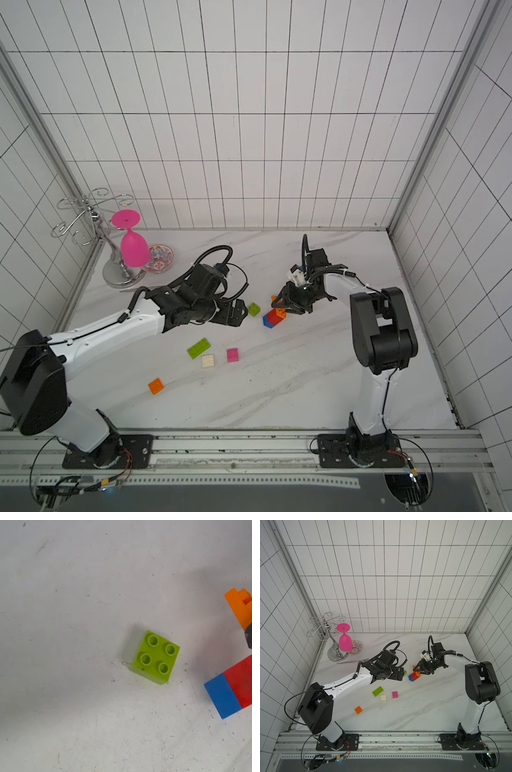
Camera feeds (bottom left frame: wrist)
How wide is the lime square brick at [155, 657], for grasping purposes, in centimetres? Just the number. 3.1
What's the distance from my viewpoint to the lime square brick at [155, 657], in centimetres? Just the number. 21.2
